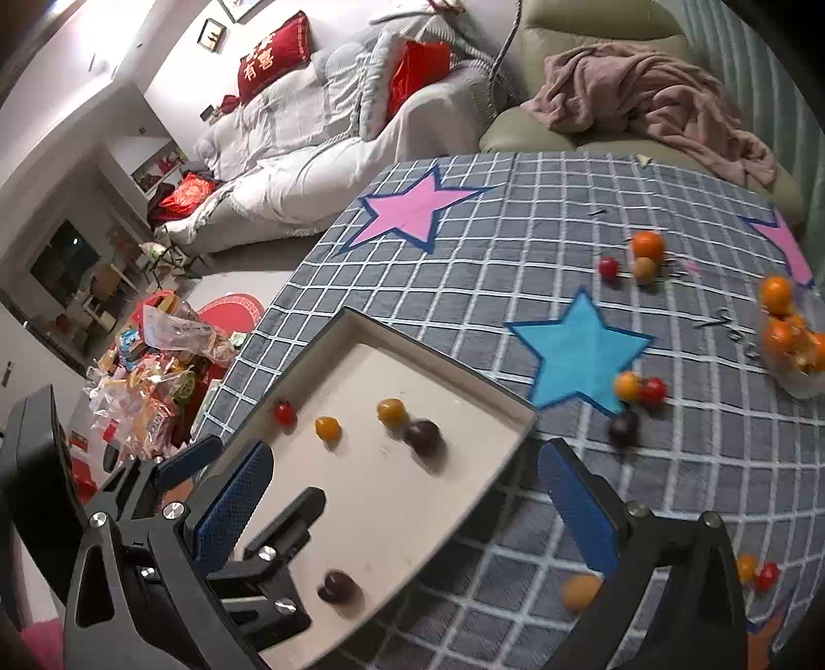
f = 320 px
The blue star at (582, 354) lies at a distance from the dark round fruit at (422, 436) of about 143 millimeters.
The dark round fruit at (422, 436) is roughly 25 millimeters across.
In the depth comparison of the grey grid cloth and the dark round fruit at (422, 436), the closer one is the dark round fruit.
